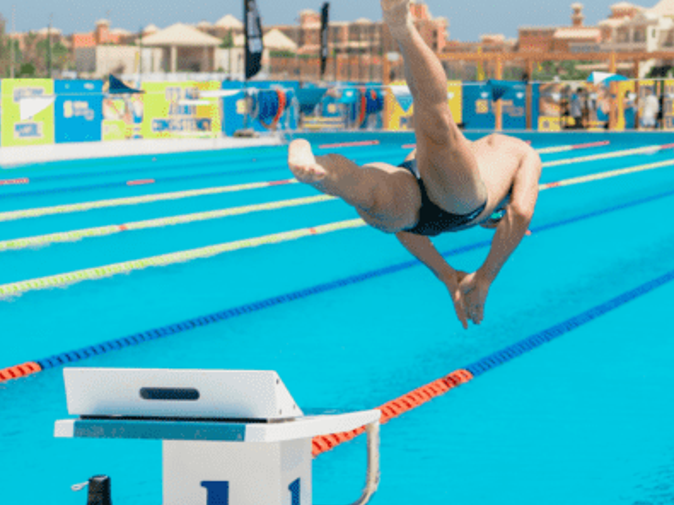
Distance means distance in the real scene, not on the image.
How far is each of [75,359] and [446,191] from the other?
316cm

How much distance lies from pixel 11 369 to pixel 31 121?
22185mm

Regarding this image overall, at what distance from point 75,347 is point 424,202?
3338mm

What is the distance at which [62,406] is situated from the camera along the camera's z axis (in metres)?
6.09

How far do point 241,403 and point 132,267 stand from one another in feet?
24.0

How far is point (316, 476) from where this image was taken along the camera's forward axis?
16.3ft

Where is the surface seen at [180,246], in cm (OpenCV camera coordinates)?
(-123, -5, 1169)

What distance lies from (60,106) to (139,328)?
71.0ft

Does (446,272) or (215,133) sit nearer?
(446,272)

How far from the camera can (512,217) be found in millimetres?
4590

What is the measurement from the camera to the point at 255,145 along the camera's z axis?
2969 cm

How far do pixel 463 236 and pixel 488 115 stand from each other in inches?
953

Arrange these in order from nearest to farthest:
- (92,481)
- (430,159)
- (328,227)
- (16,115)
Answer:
(92,481) → (430,159) → (328,227) → (16,115)

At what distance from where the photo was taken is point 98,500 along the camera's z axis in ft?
11.3

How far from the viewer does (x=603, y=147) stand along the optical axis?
28630 millimetres

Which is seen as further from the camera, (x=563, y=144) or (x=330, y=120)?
(x=330, y=120)

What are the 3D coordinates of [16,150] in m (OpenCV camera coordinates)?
(-5.46, -1.76, 25.62)

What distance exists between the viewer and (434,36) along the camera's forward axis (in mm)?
47175

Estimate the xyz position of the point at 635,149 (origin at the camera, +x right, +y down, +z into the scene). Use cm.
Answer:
(580, -201, 2763)

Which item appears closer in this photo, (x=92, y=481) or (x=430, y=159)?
(x=92, y=481)

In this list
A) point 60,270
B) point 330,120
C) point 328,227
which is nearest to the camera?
point 60,270

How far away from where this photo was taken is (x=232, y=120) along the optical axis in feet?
110

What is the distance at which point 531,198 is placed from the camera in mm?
4584
